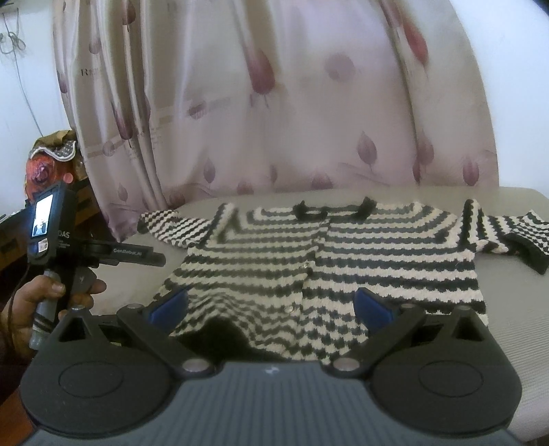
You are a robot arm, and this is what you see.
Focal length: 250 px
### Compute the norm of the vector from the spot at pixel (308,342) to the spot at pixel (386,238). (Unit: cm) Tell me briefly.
Roughly 23.8cm in a straight line.

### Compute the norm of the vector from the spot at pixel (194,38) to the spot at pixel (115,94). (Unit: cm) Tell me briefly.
Roughly 38.7cm in a straight line.

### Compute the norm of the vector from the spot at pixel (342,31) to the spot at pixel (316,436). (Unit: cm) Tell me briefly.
Roughly 73.3cm in a straight line.

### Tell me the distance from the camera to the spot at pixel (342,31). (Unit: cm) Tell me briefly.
I'd say 49.7cm.

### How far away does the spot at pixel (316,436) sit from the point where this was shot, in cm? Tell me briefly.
Maybe 3.5cm.

